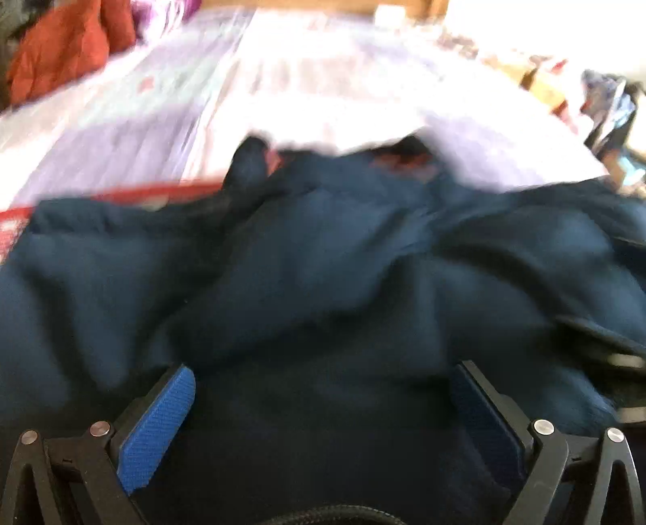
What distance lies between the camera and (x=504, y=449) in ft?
0.166

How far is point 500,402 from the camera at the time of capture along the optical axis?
6.5cm

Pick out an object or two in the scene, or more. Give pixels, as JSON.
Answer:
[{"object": "navy garment", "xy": [324, 262]}]

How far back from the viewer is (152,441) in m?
0.058

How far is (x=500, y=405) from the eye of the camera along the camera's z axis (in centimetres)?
6.3

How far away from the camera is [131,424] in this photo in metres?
0.056
